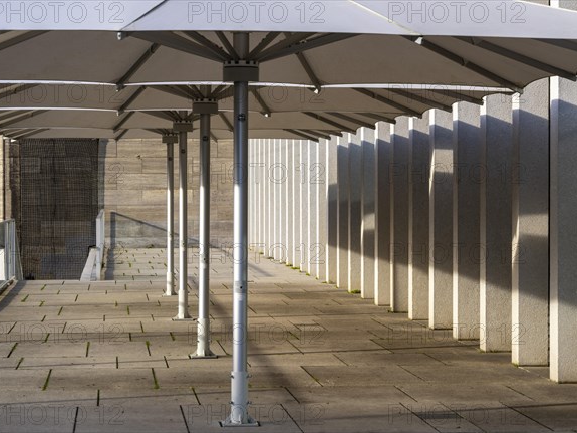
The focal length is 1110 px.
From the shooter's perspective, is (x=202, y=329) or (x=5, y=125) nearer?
(x=202, y=329)

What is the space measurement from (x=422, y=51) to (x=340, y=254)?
12706 mm

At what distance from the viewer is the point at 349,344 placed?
45.1 feet

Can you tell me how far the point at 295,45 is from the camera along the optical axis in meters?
8.73

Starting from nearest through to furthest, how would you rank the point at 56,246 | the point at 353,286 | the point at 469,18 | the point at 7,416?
the point at 469,18
the point at 7,416
the point at 353,286
the point at 56,246

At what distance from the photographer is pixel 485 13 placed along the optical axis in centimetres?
742

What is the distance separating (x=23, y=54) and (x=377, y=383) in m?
4.59

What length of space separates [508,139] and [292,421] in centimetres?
544

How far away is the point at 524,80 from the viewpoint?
392 inches

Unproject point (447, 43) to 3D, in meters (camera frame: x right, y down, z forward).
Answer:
(1.32, -1.44, 9.28)

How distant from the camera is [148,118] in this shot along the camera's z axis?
55.4ft

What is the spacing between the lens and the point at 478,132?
1404cm

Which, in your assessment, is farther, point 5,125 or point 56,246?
point 56,246

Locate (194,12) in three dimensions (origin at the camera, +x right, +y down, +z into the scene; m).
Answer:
(-0.60, -1.30, 7.09)

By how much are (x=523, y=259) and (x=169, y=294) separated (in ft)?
29.6

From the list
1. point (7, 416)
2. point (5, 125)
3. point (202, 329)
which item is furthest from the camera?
point (5, 125)

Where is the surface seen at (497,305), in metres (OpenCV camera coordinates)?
(2.45, 1.05, 13.05)

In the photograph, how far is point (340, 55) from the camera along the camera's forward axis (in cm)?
978

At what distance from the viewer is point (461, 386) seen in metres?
10.8

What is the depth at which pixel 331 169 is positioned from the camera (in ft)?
75.4

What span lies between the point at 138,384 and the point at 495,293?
181 inches

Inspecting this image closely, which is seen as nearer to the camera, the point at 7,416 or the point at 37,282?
the point at 7,416

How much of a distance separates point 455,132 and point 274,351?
11.8 ft
